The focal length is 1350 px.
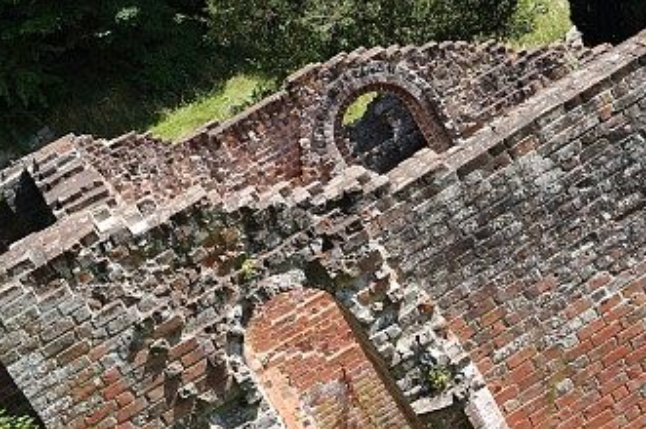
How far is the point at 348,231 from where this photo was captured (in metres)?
9.42

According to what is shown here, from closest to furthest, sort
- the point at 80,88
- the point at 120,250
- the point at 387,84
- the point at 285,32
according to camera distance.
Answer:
1. the point at 120,250
2. the point at 387,84
3. the point at 285,32
4. the point at 80,88

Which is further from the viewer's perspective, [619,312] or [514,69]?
[514,69]

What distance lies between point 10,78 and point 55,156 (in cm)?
1355

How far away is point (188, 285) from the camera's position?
9.40m

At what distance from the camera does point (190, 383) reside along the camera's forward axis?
927 cm

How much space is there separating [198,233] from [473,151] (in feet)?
6.55

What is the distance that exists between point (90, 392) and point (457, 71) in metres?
9.83

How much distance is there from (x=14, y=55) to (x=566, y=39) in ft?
45.3

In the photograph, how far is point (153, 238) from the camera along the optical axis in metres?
9.30

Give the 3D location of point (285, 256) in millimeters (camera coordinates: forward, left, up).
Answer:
(9479, 253, -294)

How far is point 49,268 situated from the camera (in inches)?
356

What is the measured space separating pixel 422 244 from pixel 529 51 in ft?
28.9

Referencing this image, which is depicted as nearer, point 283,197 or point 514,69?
point 283,197

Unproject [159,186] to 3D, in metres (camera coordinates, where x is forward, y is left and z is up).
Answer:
(17.56, 2.07, 0.35)

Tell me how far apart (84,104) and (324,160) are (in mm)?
13292

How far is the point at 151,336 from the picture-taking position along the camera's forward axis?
9.23 meters

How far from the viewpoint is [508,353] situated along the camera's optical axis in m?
9.55

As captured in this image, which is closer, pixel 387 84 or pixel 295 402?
pixel 295 402

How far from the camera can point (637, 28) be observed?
21762mm

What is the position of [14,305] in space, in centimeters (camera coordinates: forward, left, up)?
(900, 198, -59)

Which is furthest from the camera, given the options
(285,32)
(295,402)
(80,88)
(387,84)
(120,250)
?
(80,88)

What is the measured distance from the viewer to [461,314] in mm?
9531
